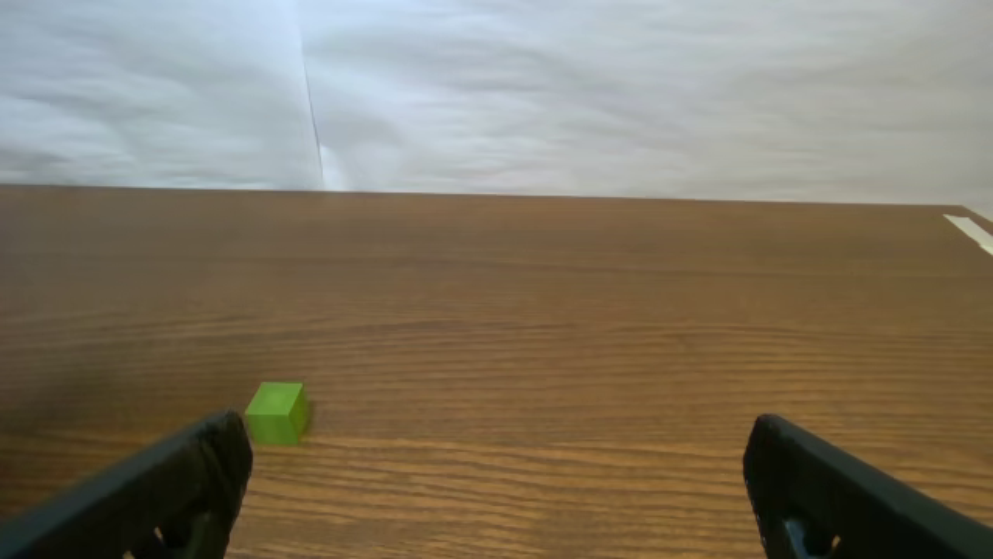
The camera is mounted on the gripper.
The green cube is approximately 3.6 cm in width.
The green cube appears at a camera distance of 30.2 cm.
